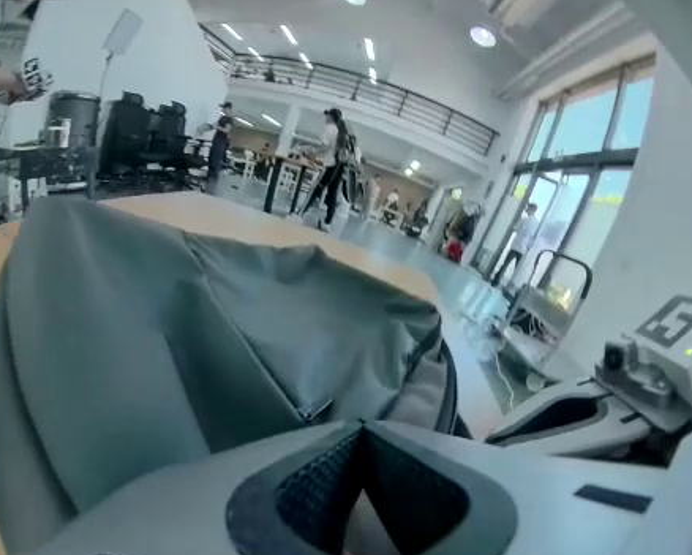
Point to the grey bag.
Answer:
(171, 343)

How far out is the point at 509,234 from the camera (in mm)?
4162

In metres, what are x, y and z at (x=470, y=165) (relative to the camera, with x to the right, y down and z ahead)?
(3.034, -2.864, 5.283)

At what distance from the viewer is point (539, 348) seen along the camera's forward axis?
1522mm

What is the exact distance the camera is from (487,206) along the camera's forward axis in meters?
4.818

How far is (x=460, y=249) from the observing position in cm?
522.6

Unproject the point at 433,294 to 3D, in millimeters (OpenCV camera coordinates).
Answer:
(266, 50, 692)

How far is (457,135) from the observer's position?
518.8cm

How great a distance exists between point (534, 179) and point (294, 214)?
445.0cm

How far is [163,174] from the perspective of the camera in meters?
2.991

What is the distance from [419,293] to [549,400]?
21.26 inches

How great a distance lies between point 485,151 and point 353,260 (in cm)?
652.2

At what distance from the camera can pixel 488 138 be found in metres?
5.083

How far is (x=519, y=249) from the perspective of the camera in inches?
144.67
